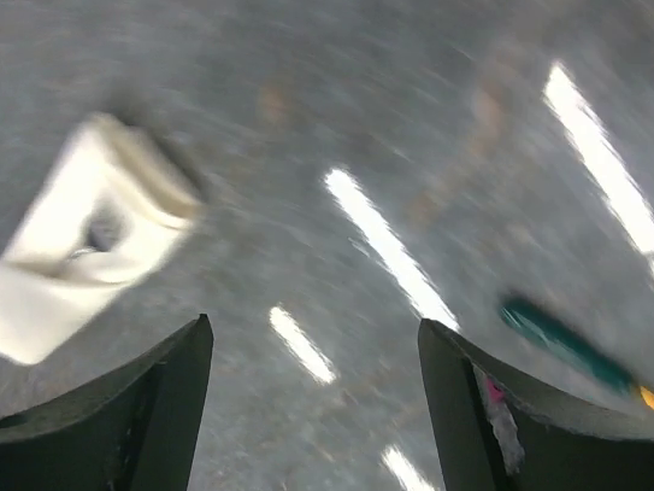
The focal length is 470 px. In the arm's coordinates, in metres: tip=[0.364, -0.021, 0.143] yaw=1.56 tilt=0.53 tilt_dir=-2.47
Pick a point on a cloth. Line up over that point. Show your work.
Cloth: at (51, 281)
Spot straight below the gripper: (398, 198)
Gap right in the picture ≈ -0.246 m
Gap up in the picture ≈ -0.082 m
Picture right, in the arm's axes = (cos(yaw), sin(yaw)) = (cos(1.56), sin(1.56)) = (0.011, 1.000)
Picture up, in the arm's axes = (-sin(yaw), cos(yaw)) = (-1.000, 0.011)
Move = gap right × picture right + gap up × picture up = -0.246 × (0.011, 1.000) + (-0.082) × (-1.000, 0.011) = (0.079, -0.247) m
Target = tip + move = (0.364, -0.021) + (0.079, -0.247) = (0.443, -0.268) m
Length of the move = √(0.079² + (-0.247)²) = 0.259 m
Lined up to begin with (within 0.02 m)? 0.259 ≥ 0.02, so no
